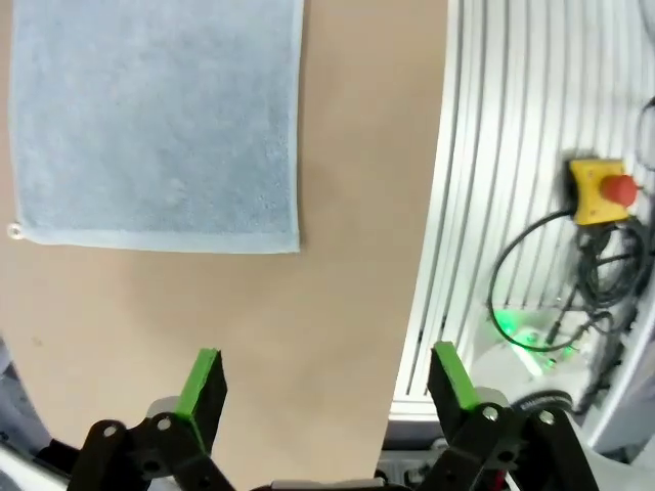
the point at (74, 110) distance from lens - 0.29 meters
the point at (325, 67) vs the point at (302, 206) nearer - The point at (325, 67)
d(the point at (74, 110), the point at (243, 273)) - 0.24 meters
